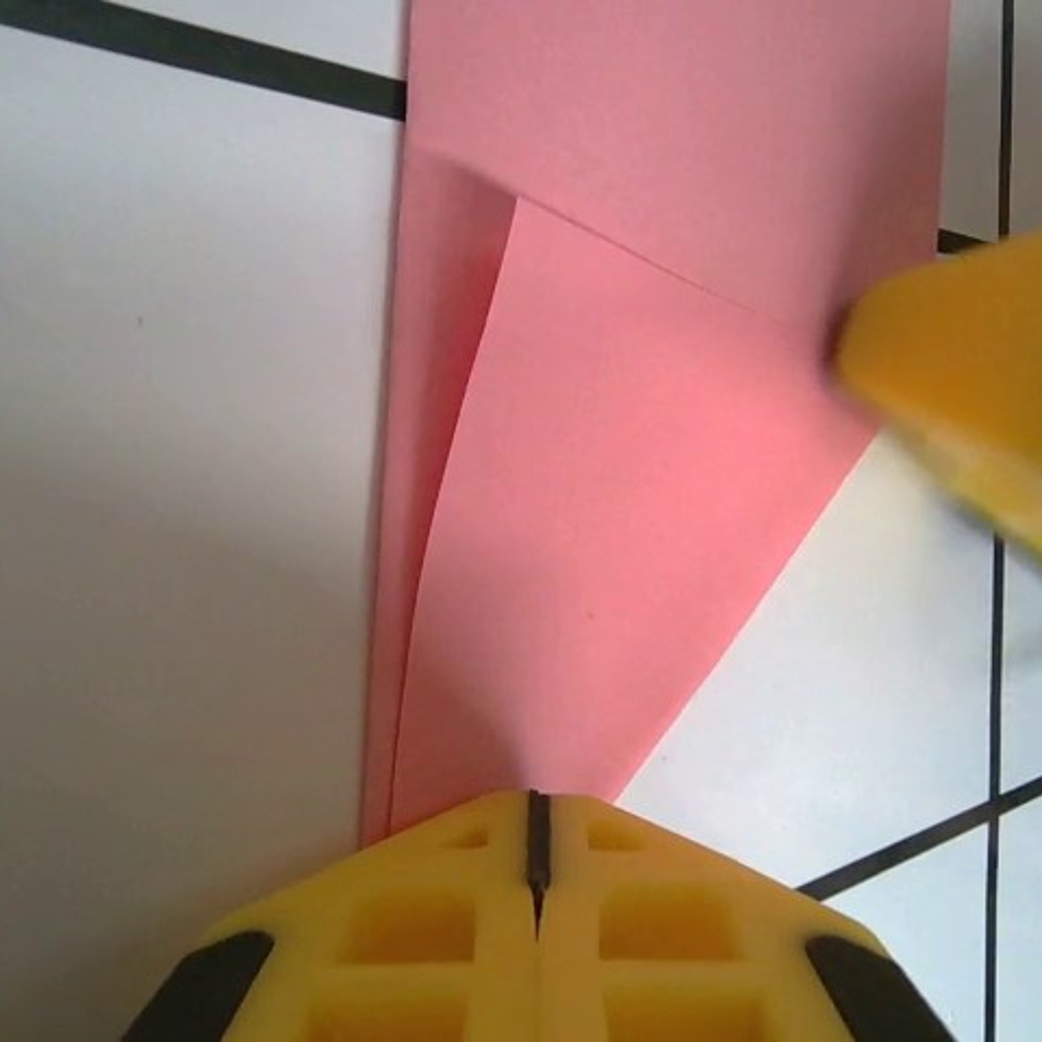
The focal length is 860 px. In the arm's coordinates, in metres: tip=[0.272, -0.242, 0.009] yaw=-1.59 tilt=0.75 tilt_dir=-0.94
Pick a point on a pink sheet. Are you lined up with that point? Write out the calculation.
Pink sheet: pixel (710, 168)
Where the gripper would land, going straight down: (518, 828)
Error right in the picture ≈ 0.029 m
Error up in the picture ≈ 0.079 m
Picture right, in the arm's axes = (cos(yaw), sin(yaw)) = (cos(-1.59), sin(-1.59)) = (-0.019, -1.000)
Picture up, in the arm's axes = (-sin(yaw), cos(yaw)) = (1.000, -0.019)
Move = error right × picture right + error up × picture up = 0.029 × (-0.019, -1.000) + 0.079 × (1.000, -0.019) = (0.078, -0.031) m
Goal = tip + move = (0.272, -0.242) + (0.078, -0.031) = (0.350, -0.273) m
Distance to move = √(0.078² + (-0.031)²) = 0.084 m
Lined up (within 0.02 m)? 0.084 ≥ 0.02, so no
